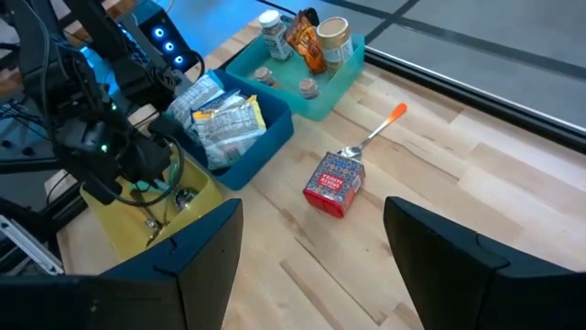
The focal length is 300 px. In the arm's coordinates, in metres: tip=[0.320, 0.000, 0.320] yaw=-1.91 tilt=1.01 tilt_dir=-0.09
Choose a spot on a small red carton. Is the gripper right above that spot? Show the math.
Small red carton: pixel (336, 180)
Spot straight below the gripper: (397, 322)
Gap right in the image ≈ -0.049 m
Gap up in the image ≈ 0.187 m
Image right, in the arm's axes = (cos(yaw), sin(yaw)) = (cos(-1.91), sin(-1.91)) = (-0.333, -0.943)
Image up, in the arm's axes = (-sin(yaw), cos(yaw)) = (0.943, -0.333)
Move = gap right * image right + gap up * image up = -0.049 * (-0.333, -0.943) + 0.187 * (0.943, -0.333) = (0.193, -0.016) m
Target = tip + move = (0.320, 0.000) + (0.193, -0.016) = (0.513, -0.016) m
Distance to move = sqrt(0.193^2 + (-0.016)^2) = 0.194 m
Lined up (within 0.02 m)? 0.194 >= 0.02, so no
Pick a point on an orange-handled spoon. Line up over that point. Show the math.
Orange-handled spoon: pixel (351, 151)
Spot straight below the gripper: (397, 322)
Gap right in the image ≈ -0.026 m
Gap up in the image ≈ 0.258 m
Image right, in the arm's axes = (cos(yaw), sin(yaw)) = (cos(-1.91), sin(-1.91)) = (-0.333, -0.943)
Image up, in the arm's axes = (-sin(yaw), cos(yaw)) = (0.943, -0.333)
Move = gap right * image right + gap up * image up = -0.026 * (-0.333, -0.943) + 0.258 * (0.943, -0.333) = (0.252, -0.061) m
Target = tip + move = (0.320, 0.000) + (0.252, -0.061) = (0.572, -0.061) m
Distance to move = sqrt(0.252^2 + (-0.061)^2) = 0.259 m
Already lined up (within 0.02 m)? 0.259 >= 0.02, so no
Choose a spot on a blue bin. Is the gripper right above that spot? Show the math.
Blue bin: pixel (234, 175)
Spot straight below the gripper: (397, 322)
Gap right in the image ≈ -0.220 m
Gap up in the image ≈ 0.226 m
Image right, in the arm's axes = (cos(yaw), sin(yaw)) = (cos(-1.91), sin(-1.91)) = (-0.333, -0.943)
Image up, in the arm's axes = (-sin(yaw), cos(yaw)) = (0.943, -0.333)
Move = gap right * image right + gap up * image up = -0.220 * (-0.333, -0.943) + 0.226 * (0.943, -0.333) = (0.286, 0.132) m
Target = tip + move = (0.320, 0.000) + (0.286, 0.132) = (0.606, 0.132) m
Distance to move = sqrt(0.286^2 + 0.132^2) = 0.315 m
Lined up (within 0.02 m)? 0.315 >= 0.02, so no
